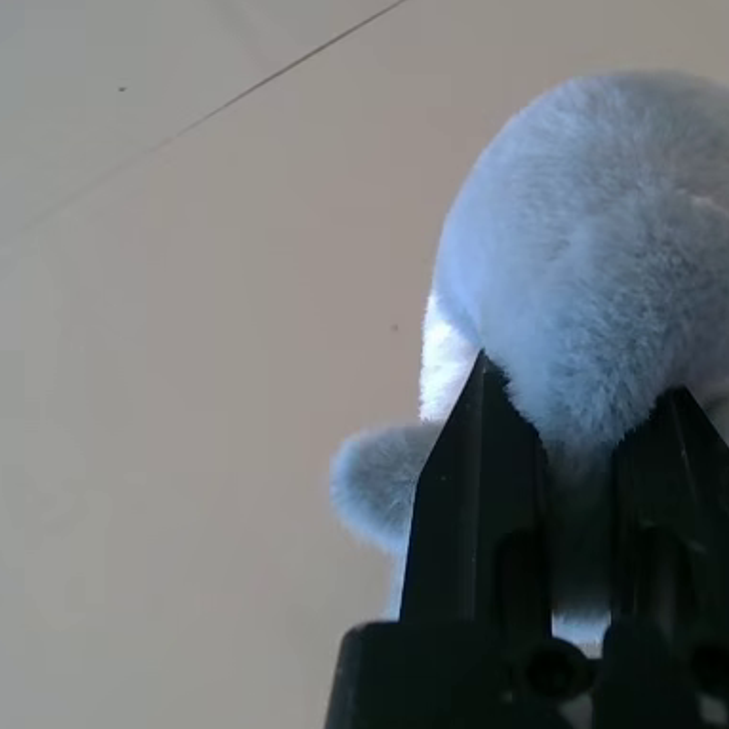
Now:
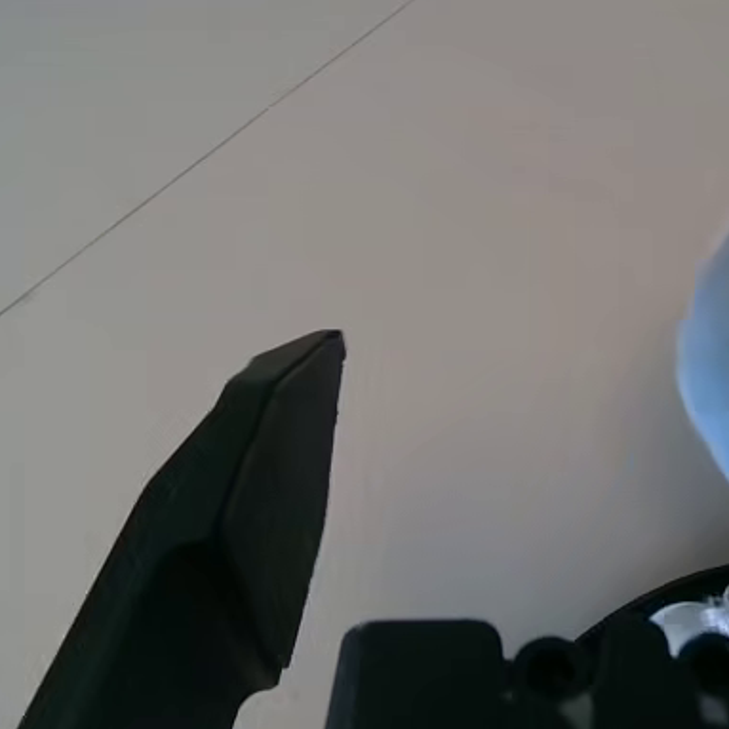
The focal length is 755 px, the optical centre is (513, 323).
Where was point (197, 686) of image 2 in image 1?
on the gripper
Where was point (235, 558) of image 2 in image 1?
on the gripper
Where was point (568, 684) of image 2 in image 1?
on the gripper
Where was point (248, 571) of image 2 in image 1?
on the gripper
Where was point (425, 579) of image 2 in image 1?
out of view
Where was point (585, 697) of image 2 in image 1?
on the gripper
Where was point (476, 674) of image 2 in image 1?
on the gripper
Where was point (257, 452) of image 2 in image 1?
on the gripper
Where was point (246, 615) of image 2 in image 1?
on the gripper
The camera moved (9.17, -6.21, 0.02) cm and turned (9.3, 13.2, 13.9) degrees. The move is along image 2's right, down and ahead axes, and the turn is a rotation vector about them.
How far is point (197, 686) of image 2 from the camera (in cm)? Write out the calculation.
In image 1: it moves with the camera, so can't triangulate
Depth ≈ 7.6 cm
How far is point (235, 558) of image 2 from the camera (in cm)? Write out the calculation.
In image 1: it moves with the camera, so can't triangulate
Depth ≈ 7.8 cm
